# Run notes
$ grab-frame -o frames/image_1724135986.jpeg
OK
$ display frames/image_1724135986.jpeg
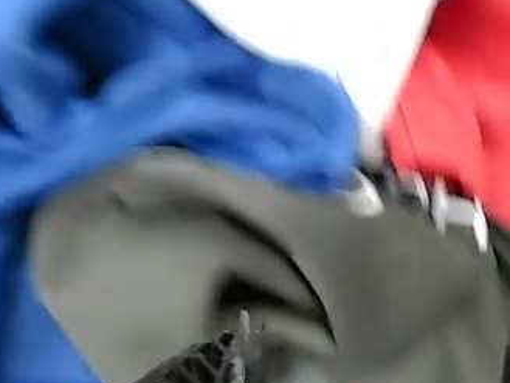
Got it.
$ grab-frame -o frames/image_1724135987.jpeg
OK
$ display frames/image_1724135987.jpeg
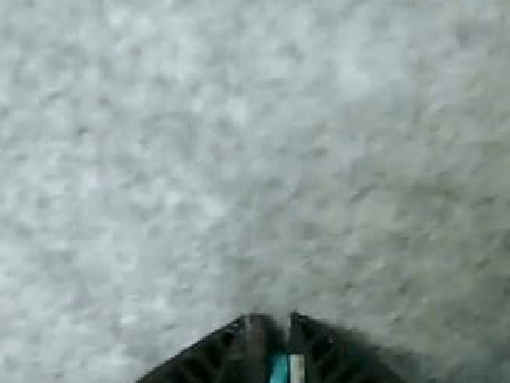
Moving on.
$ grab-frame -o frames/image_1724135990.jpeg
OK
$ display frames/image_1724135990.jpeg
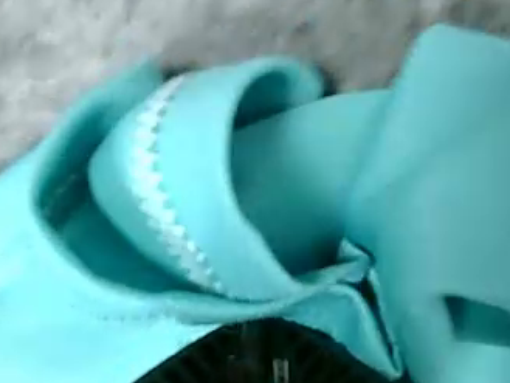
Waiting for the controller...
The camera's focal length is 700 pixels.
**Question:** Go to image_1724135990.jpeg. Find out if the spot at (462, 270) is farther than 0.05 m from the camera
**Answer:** yes

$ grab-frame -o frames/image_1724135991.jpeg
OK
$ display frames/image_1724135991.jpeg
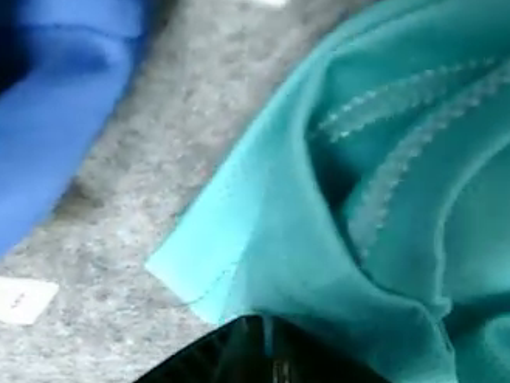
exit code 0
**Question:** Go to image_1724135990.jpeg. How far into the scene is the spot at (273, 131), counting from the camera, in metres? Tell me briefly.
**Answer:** Approximately 0.119 m.

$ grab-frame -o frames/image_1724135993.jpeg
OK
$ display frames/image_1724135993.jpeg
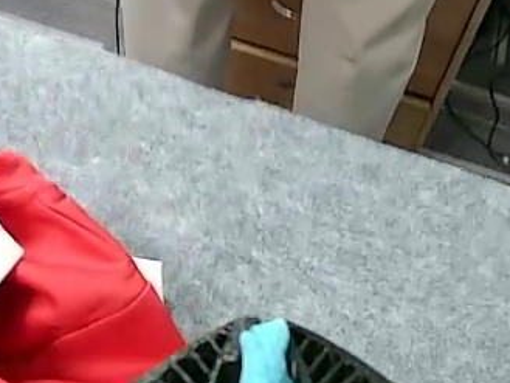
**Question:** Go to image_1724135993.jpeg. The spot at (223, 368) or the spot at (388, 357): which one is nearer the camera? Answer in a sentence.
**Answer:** That would be the spot at (223, 368).

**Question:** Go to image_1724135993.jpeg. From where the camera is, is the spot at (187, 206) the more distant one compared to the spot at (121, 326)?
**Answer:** yes

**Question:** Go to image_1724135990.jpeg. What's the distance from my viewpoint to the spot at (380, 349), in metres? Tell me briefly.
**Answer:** 0.129 m from the camera.

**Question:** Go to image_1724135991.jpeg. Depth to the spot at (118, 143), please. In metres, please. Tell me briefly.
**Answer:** About 0.140 m.

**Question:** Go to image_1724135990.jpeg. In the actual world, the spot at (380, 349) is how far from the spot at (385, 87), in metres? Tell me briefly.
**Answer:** Just about 0.049 m.

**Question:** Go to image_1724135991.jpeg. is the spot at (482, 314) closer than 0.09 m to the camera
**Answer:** no

